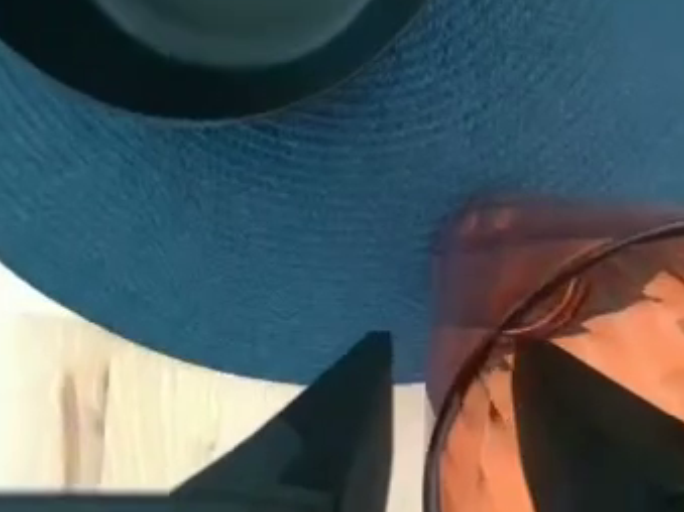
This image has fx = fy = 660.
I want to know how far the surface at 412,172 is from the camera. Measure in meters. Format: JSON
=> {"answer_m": 0.262}
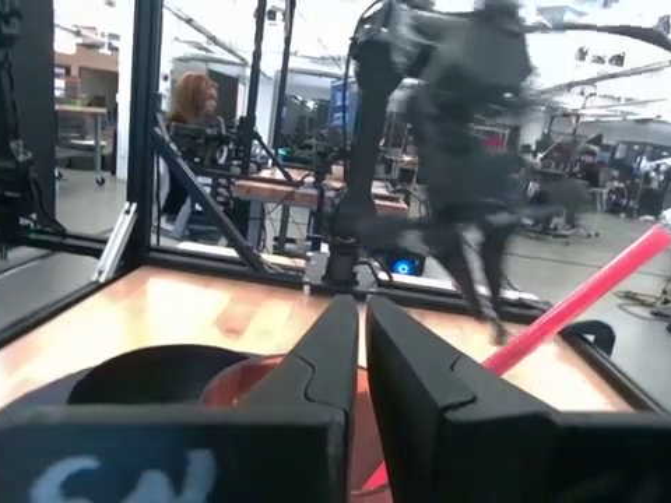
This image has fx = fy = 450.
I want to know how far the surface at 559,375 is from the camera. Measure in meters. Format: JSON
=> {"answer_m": 0.635}
